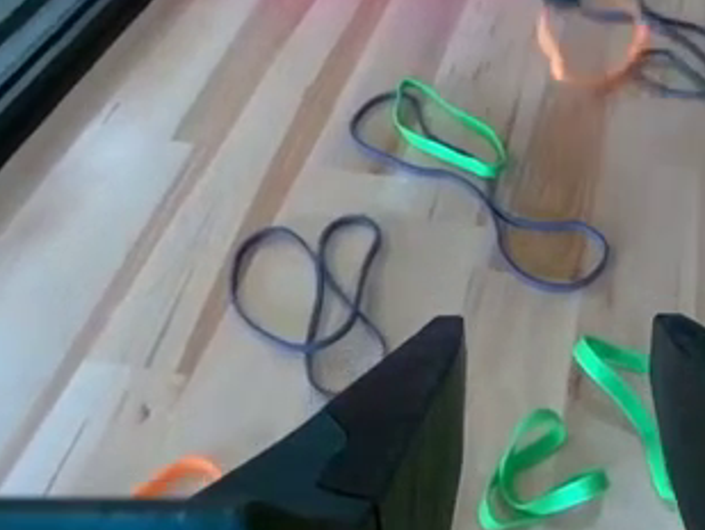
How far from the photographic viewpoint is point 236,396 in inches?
10.89

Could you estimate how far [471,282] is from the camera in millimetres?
289

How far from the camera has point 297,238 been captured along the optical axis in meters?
0.318

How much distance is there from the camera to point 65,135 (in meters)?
0.387

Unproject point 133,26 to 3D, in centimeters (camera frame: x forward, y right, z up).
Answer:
(44.1, -12.1, 13.5)

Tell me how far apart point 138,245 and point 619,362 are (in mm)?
203

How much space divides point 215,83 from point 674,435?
34.5 centimetres

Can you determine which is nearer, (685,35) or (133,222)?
(133,222)

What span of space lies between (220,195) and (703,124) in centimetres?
22.4

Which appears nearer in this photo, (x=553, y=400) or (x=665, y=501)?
(x=665, y=501)

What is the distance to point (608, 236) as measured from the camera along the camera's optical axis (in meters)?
0.291

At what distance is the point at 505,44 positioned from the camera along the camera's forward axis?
0.382 metres

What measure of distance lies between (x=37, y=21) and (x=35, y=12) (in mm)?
60

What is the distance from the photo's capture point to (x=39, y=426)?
285mm

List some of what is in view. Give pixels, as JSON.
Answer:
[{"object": "dark band", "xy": [309, 286]}]

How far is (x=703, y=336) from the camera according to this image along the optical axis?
90 mm

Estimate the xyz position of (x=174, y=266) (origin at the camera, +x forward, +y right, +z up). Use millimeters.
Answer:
(320, -70, 0)

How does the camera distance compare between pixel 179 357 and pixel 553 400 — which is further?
pixel 179 357
